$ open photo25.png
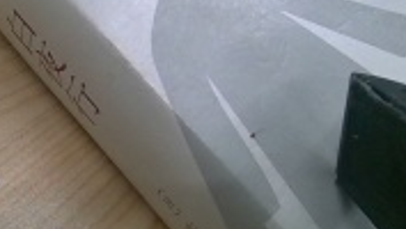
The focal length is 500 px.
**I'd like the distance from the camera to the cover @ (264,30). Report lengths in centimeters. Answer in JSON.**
{"answer_cm": 13}

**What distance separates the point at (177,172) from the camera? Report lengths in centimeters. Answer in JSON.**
{"answer_cm": 12}

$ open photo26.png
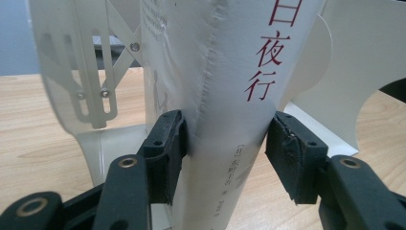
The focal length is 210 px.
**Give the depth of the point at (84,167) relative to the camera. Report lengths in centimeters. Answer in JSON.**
{"answer_cm": 20}

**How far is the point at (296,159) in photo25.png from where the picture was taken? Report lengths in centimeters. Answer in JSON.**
{"answer_cm": 10}

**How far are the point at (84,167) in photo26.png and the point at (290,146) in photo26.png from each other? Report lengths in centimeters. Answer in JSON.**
{"answer_cm": 20}

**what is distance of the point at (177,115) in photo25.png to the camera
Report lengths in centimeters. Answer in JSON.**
{"answer_cm": 11}

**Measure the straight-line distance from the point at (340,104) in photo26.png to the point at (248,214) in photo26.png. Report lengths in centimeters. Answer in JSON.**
{"answer_cm": 21}

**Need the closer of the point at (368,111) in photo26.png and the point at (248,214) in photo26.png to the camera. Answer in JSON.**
{"answer": "point at (248,214) in photo26.png"}

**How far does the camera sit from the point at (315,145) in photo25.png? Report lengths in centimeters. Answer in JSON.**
{"answer_cm": 10}

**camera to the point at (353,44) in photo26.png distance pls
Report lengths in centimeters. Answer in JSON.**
{"answer_cm": 26}

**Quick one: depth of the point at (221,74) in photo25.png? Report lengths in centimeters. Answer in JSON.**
{"answer_cm": 12}

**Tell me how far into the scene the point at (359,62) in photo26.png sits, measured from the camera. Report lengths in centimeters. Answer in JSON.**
{"answer_cm": 26}

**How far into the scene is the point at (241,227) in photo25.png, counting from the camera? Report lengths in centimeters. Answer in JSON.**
{"answer_cm": 11}

